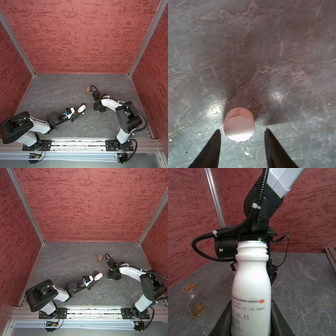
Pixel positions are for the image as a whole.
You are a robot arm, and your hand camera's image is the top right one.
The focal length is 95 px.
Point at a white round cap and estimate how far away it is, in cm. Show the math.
Position in the image: (239, 124)
Edge pixels: (223, 124), (254, 124)
Size in pixels = 254 − 223 = 31 px
Actual size ≈ 3.0 cm
Depth = focal length × actual size ÷ size in pixels = 95 × 3.0 ÷ 31 = 9.2 cm
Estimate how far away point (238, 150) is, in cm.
11.8
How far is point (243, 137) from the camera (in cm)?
9.5
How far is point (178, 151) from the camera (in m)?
0.121
